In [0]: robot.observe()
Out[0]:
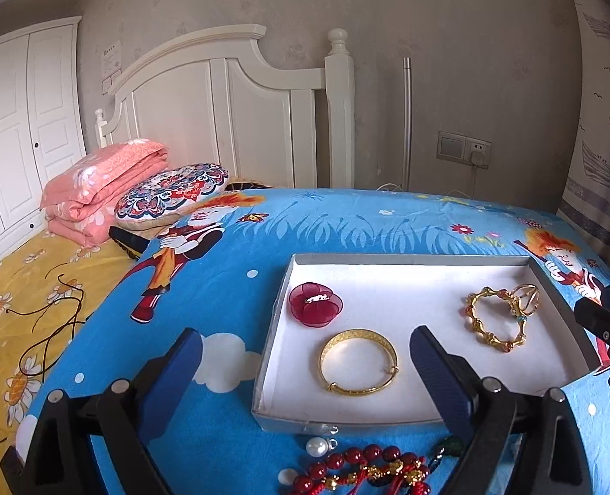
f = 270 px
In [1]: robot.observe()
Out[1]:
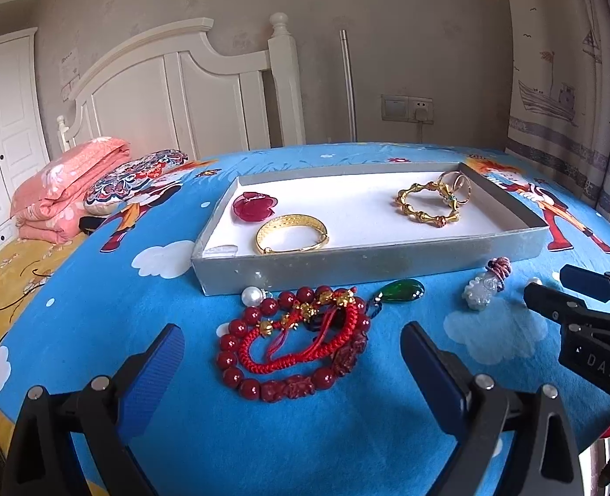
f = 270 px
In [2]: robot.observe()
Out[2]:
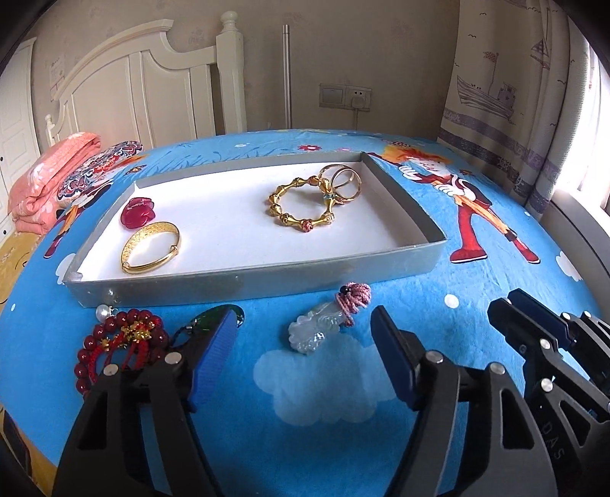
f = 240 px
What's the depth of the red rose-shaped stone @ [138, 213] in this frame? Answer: Around 19.3 centimetres
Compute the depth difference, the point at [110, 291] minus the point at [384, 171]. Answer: Around -10.1 centimetres
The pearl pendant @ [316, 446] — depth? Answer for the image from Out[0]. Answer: Around 12.8 centimetres
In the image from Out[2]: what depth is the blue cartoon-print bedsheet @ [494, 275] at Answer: Around 15.8 centimetres
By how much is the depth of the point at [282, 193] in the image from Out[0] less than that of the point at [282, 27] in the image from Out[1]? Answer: 16.0 centimetres
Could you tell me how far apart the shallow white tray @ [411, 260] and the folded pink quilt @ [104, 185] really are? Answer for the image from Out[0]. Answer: Around 102.0 centimetres
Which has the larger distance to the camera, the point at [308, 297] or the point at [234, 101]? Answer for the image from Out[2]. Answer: The point at [234, 101]
